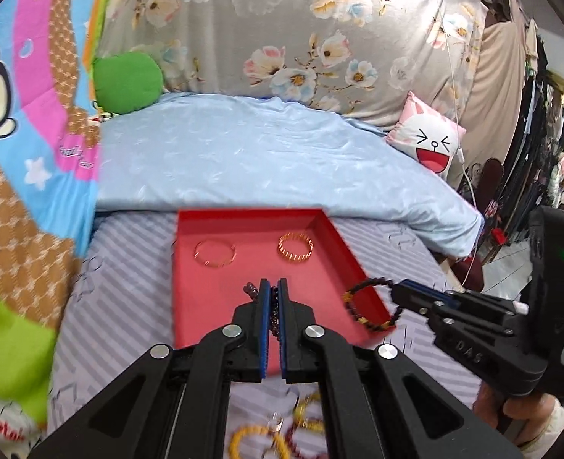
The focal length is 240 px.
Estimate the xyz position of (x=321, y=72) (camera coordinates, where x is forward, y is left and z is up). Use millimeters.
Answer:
(926, -195, 741)

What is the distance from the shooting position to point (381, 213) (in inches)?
19.66

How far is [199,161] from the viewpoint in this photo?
1.529 feet

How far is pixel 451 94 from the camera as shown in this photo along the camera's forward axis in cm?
84.8

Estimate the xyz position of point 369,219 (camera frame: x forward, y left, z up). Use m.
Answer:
(0.505, -0.197, 0.023)

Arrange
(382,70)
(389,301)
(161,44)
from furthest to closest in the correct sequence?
1. (382,70)
2. (161,44)
3. (389,301)

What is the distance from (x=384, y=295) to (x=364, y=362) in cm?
31.2

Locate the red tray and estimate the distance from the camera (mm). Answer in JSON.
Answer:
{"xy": [334, 245], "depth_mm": 370}

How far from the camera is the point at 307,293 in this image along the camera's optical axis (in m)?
0.321

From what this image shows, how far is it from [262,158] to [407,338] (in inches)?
18.77

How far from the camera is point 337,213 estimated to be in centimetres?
46.2

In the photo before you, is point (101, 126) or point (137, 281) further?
point (101, 126)

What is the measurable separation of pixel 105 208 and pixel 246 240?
26.2 centimetres

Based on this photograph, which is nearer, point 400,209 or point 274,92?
point 400,209

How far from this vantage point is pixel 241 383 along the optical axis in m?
0.208

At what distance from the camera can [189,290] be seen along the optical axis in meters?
0.280

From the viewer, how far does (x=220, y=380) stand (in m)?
0.056

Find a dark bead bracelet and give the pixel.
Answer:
[371, 304]

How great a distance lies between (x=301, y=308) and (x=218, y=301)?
210 millimetres
